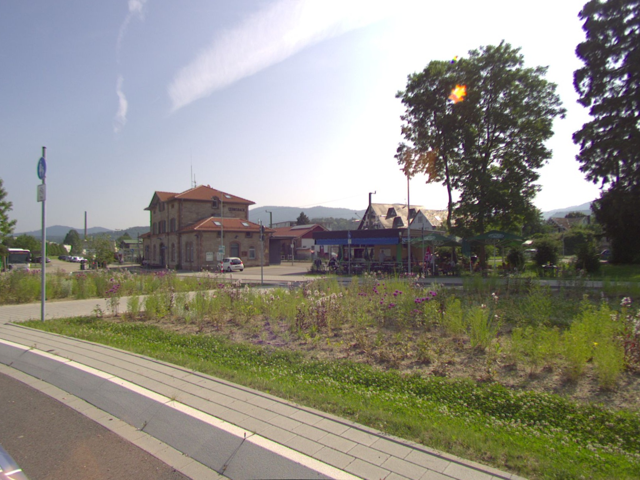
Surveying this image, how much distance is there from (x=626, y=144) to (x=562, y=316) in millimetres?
25719

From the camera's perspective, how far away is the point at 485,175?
25073 millimetres

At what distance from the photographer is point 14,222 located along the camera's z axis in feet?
88.5

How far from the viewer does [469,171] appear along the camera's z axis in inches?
1106

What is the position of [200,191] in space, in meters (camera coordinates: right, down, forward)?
(-16.14, -6.36, 52.80)

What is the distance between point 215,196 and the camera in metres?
51.4

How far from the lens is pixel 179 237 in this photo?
158 feet

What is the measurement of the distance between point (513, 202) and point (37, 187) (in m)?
24.2

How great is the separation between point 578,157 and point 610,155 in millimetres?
5390

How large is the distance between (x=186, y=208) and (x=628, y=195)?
43198 mm

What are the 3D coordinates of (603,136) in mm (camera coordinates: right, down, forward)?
(21344, -7612, 31367)

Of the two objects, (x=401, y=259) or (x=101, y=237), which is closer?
(x=101, y=237)

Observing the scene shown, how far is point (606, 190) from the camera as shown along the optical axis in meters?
34.1

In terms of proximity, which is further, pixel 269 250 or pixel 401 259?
pixel 269 250

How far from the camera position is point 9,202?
2661 cm

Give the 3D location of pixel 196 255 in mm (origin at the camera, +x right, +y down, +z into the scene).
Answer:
(-13807, 1690, 43774)

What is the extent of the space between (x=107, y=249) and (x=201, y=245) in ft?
65.5

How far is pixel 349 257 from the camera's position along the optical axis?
33.3 meters

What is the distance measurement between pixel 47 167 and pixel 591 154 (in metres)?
34.9

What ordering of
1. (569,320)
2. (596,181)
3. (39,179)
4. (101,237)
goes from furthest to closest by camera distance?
(596,181) > (101,237) > (569,320) > (39,179)

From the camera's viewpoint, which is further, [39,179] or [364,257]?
[364,257]

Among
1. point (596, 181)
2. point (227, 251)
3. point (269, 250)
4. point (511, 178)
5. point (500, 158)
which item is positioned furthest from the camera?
point (269, 250)

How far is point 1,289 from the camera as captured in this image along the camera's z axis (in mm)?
13246
